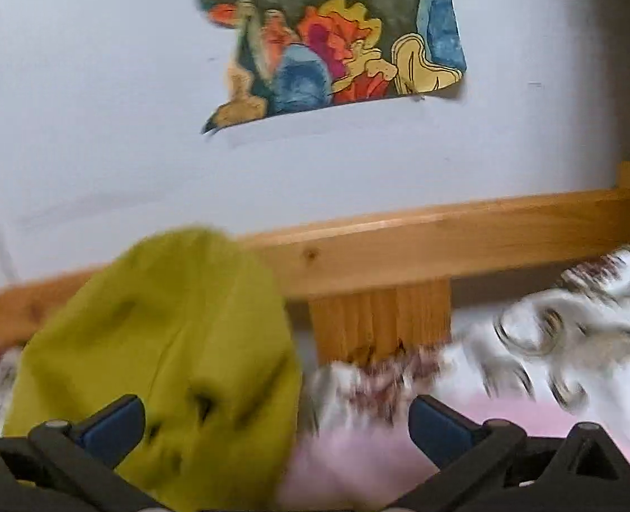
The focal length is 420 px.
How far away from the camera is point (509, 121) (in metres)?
0.357

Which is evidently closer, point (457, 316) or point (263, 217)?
point (457, 316)

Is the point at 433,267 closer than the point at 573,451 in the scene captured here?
No

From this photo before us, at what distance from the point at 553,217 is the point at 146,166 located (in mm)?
376

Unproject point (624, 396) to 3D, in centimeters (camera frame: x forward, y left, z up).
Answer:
(15.9, -15.9, -6.4)

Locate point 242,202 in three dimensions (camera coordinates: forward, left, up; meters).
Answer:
(0.394, 0.069, 0.052)

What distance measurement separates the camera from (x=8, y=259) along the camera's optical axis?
422 mm

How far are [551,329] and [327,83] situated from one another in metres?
0.272

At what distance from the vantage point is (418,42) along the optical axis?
0.338 m

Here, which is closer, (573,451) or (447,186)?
(573,451)

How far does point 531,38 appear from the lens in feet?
1.067

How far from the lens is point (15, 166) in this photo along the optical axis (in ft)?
1.257

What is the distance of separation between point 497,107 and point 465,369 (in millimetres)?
257

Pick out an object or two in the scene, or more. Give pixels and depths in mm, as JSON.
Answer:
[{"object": "short upright block", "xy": [378, 324], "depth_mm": 351}]

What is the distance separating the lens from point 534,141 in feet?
1.184

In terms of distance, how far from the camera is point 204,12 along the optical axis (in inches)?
13.03

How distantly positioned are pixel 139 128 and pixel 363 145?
0.709 feet

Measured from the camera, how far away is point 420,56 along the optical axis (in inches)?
13.47
